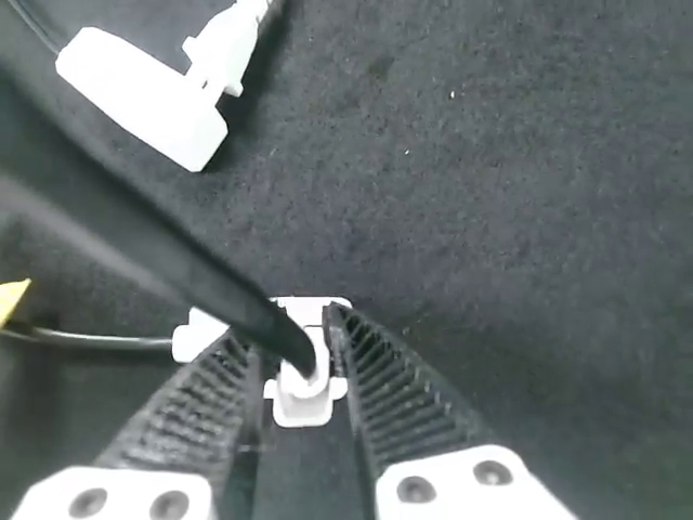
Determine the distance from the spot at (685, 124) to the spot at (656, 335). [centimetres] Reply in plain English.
The Euclidean distance from the spot at (685, 124) to the spot at (656, 335) measures 6.8 cm.
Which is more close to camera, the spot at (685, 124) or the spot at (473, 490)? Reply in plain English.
Comparing the spot at (685, 124) and the spot at (473, 490), the smaller distance from the camera belongs to the spot at (473, 490).
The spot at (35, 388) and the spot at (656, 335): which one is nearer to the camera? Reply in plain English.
Checking the spot at (35, 388) against the spot at (656, 335), the one with less depth is the spot at (656, 335).
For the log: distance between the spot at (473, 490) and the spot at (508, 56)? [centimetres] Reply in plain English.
Going straight from the spot at (473, 490) to the spot at (508, 56) covers 14.2 cm.
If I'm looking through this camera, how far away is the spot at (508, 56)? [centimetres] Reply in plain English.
The camera sees the spot at (508, 56) at a depth of 16.6 cm.
